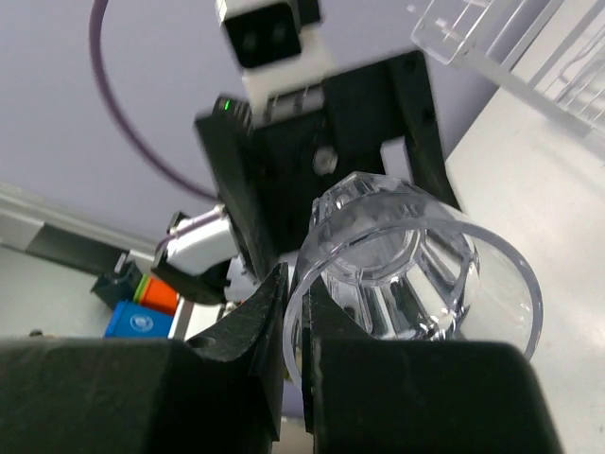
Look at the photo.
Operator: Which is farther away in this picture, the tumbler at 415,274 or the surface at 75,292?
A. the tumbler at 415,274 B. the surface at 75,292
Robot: B
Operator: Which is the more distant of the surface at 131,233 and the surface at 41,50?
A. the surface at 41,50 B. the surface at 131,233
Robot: B
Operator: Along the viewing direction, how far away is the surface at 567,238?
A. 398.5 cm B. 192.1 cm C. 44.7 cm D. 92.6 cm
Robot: C
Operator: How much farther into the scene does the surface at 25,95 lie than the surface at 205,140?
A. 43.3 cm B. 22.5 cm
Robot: A
